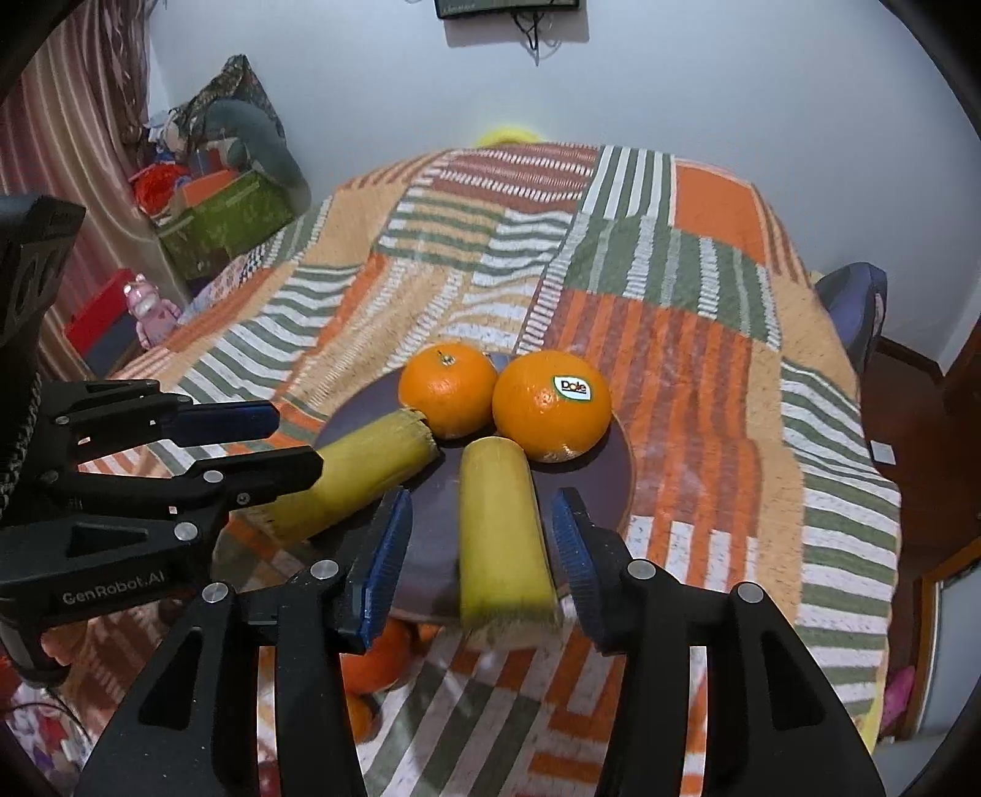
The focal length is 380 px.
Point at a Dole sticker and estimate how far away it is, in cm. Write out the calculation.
Pixel: (574, 385)
Opposite edges: (553, 386), (592, 391)
Apparent size = √((592 - 553)² + (391 - 386)²) = 39 px
Real size ≈ 2.1 cm
Depth = focal length · real size / apparent size = 380 · 2.1 / 39 = 20.5 cm
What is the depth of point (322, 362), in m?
0.29
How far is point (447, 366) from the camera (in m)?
0.22
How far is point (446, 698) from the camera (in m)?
0.14
